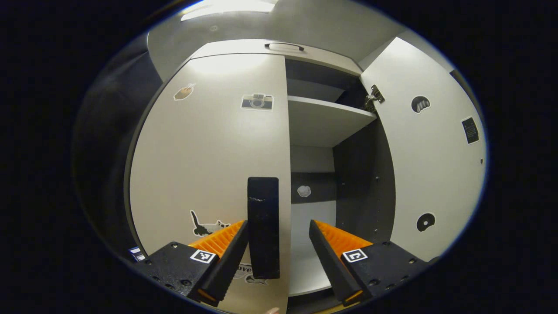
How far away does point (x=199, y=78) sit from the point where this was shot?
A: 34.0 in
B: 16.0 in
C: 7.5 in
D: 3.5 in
C
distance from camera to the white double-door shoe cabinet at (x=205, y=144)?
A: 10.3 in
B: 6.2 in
B
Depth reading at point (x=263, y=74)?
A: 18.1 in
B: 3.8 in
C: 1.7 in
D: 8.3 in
D
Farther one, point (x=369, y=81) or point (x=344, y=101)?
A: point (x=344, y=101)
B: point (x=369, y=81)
A
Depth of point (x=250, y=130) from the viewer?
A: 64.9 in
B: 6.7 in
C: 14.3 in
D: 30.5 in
B
